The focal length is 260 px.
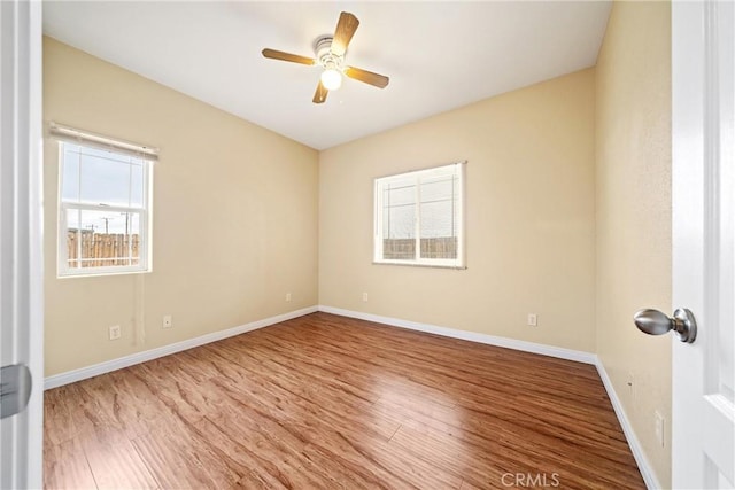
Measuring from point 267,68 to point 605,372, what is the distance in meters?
3.81

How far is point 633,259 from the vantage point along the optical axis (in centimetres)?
141

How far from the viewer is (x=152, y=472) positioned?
1.30m

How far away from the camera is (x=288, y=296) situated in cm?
390

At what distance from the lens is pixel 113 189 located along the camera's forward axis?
238 cm

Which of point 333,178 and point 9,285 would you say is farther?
point 333,178

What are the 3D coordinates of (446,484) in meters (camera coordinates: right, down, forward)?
(0.37, 1.13, 1.23)

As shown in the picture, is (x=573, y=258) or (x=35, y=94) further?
(x=573, y=258)

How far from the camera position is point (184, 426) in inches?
63.5

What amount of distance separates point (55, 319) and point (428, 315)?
136 inches

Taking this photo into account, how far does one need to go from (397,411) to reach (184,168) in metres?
3.07

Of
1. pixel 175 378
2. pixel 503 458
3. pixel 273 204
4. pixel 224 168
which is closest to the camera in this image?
pixel 503 458

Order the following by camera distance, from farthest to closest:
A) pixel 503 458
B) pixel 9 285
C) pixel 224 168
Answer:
pixel 224 168 → pixel 503 458 → pixel 9 285

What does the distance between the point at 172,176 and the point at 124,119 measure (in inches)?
22.4

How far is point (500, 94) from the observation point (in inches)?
111

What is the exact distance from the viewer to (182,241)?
2762 millimetres

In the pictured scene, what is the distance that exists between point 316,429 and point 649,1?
9.16 feet

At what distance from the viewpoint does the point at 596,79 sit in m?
2.31

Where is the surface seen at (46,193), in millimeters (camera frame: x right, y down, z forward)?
(-2479, -399, 2023)

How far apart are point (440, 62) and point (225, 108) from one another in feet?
7.92

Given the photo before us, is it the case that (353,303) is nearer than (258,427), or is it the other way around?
(258,427)

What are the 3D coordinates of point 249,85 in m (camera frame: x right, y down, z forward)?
(-1.18, -1.61, 2.64)

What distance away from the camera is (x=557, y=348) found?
253 cm
